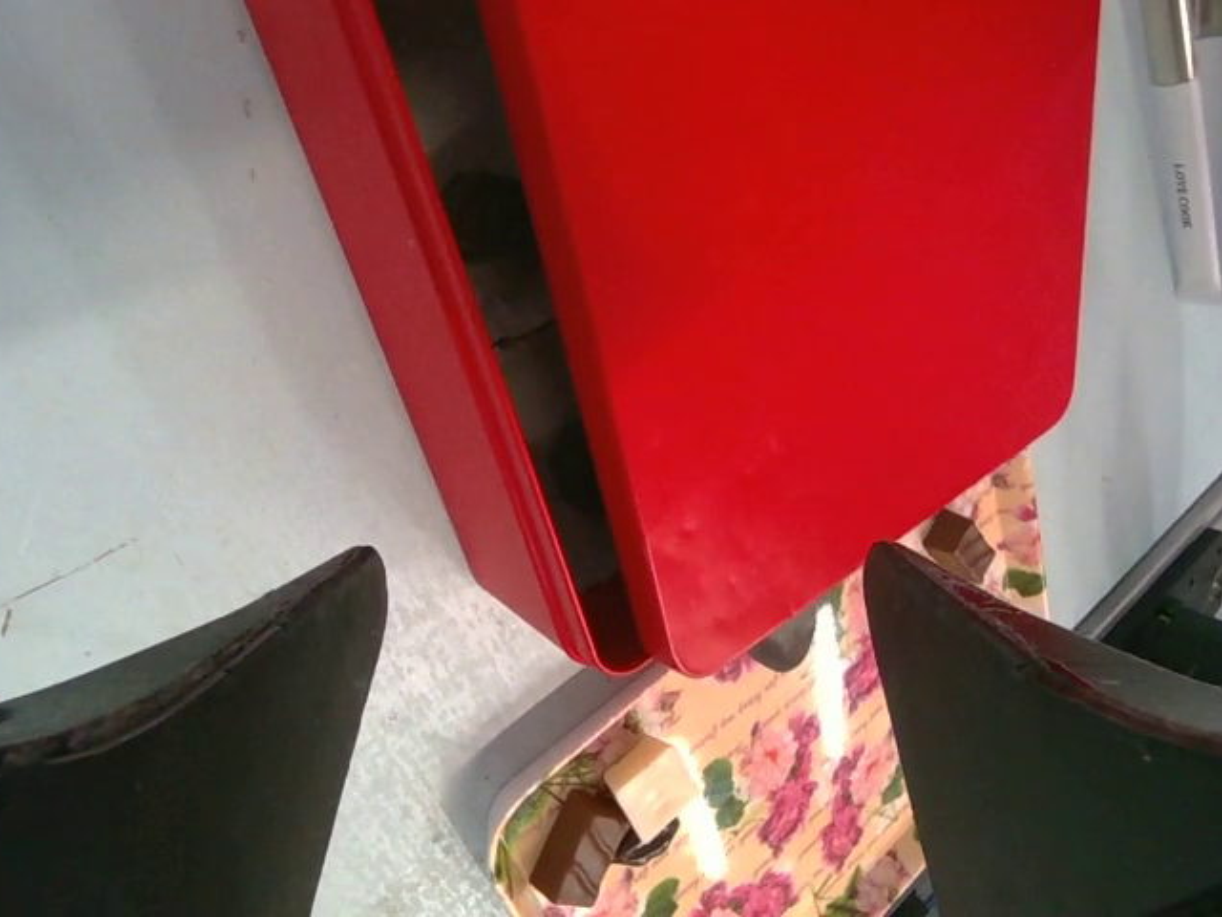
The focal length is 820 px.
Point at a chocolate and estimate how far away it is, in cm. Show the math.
Position in the image: (590, 822)
Endpoints: (547, 833), (609, 864)
Apparent span = √((609 − 547)² + (864 − 833)²) = 69 px
Real span ≈ 2.3 cm
Distance = focal length × real span ÷ apparent span = 820 × 2.3 ÷ 69 = 27.3 cm
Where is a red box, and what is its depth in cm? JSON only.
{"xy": [804, 163], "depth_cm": 19.6}
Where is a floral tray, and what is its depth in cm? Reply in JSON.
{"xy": [793, 845], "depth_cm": 36.2}
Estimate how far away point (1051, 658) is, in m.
0.090
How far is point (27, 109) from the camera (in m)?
0.166
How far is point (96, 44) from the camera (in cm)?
17.0
